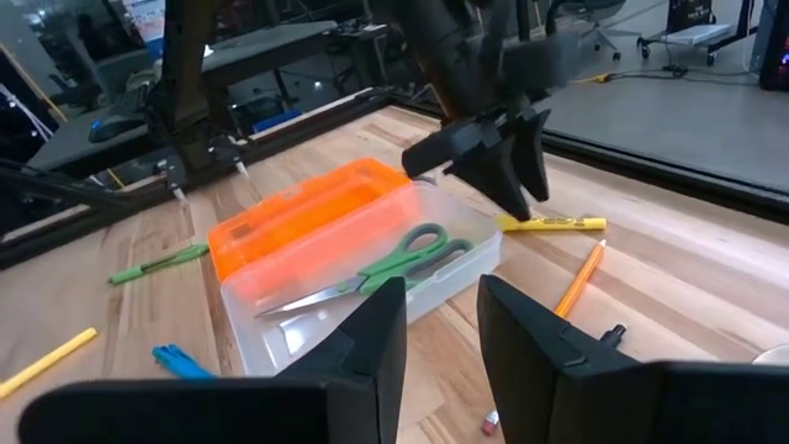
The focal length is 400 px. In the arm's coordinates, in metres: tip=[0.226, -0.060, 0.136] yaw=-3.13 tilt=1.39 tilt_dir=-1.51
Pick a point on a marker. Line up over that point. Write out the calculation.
Marker: at (561, 222)
Where the gripper would land: below the image
Gap right in the image ≈ 0.095 m
Gap up in the image ≈ 0.221 m
Image right, in the arm's axes = (cos(yaw), sin(yaw)) = (cos(-3.13), sin(-3.13)) = (-1.000, -0.012)
Image up, in the arm's axes = (-sin(yaw), cos(yaw)) = (0.012, -1.000)
Move = gap right × image right + gap up × image up = 0.095 × (-1.000, -0.012) + 0.221 × (0.012, -1.000) = (-0.092, -0.222) m
New position = tip + move = (0.226, -0.060) + (-0.092, -0.222) = (0.134, -0.282) m
Distance to move = √((-0.092)² + (-0.222)²) = 0.240 m
Lined up to begin with (within 0.02 m)? 0.240 ≥ 0.02, so no
